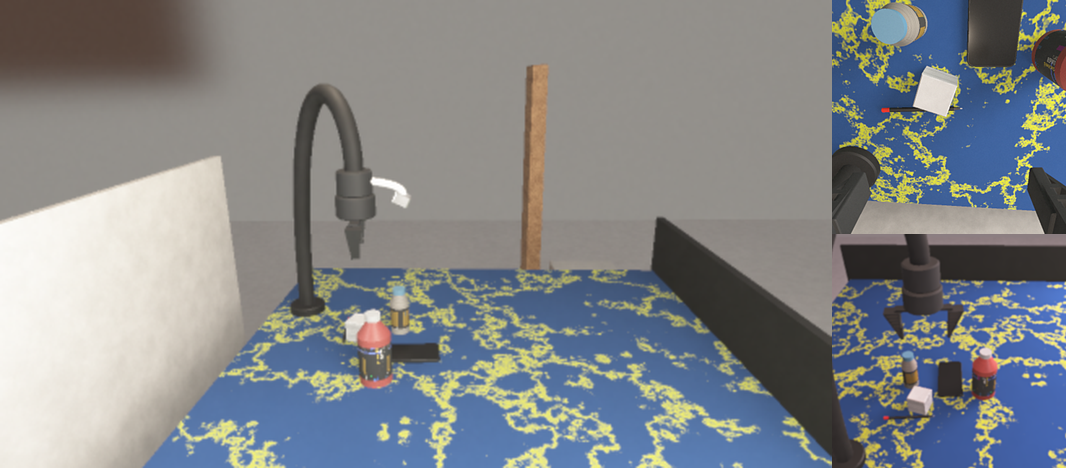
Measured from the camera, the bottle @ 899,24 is 196 mm away.
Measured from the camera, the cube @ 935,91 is 285 mm away.
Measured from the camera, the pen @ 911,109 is 344 mm away.
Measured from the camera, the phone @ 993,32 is 287 mm away.
